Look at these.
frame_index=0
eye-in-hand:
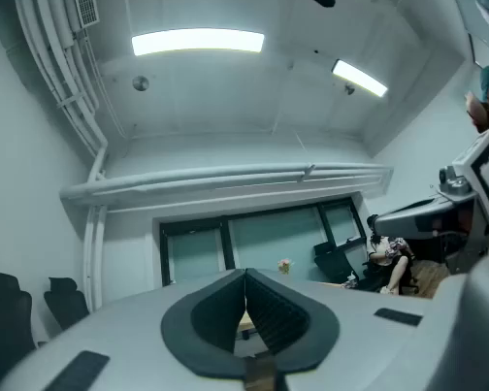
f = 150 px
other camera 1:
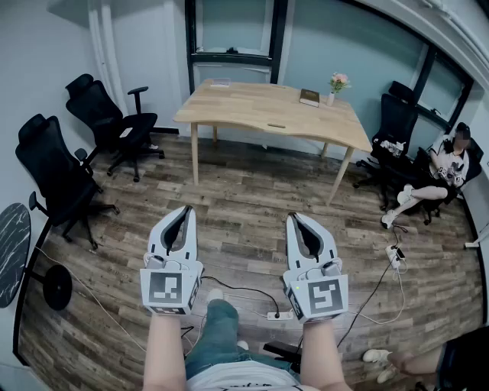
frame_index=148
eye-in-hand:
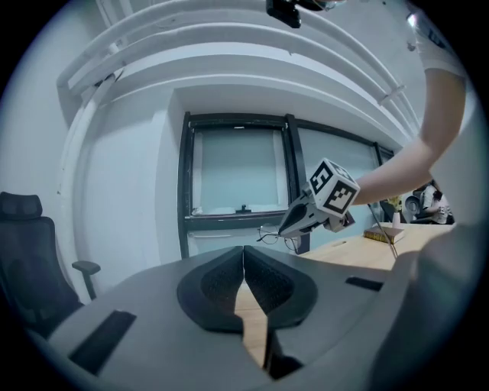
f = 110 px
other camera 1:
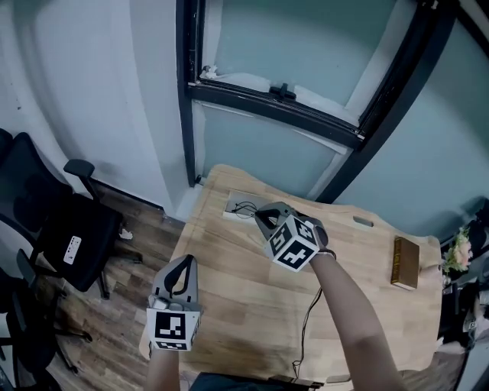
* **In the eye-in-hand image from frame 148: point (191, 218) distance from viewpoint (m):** 0.74
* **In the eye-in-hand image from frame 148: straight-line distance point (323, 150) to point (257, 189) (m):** 0.82
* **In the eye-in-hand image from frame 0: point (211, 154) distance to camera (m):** 2.03
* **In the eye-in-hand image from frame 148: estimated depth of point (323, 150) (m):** 1.01
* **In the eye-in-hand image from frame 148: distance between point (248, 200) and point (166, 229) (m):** 0.59
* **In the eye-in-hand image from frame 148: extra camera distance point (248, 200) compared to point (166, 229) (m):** 0.33
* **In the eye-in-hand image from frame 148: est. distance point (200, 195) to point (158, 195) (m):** 0.35
